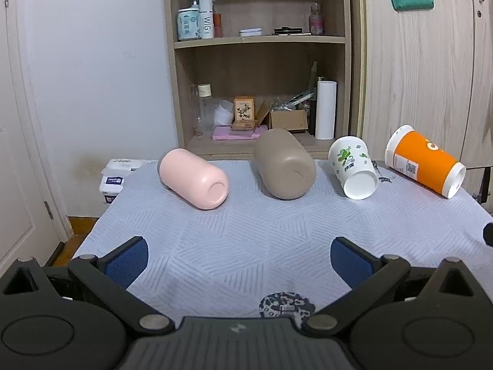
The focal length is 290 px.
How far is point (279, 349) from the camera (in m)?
0.051
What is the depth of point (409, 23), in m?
0.564
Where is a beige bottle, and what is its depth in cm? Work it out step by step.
Location: (286, 168)
Edges: (263, 180), (303, 147)
Span in pixels = √((303 − 263)² + (180 − 147)²) = 52 px
Real span ≈ 7.1 cm
Distance from the camera = focal length × real span ÷ span in pixels = 290 × 7.1 ÷ 52 = 39.6 cm
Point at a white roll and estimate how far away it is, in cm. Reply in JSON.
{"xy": [327, 89], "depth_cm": 78.2}
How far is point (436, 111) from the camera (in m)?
0.656
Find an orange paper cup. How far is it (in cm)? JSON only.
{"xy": [412, 154], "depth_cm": 40.3}
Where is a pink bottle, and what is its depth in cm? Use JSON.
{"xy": [197, 180], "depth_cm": 36.1}
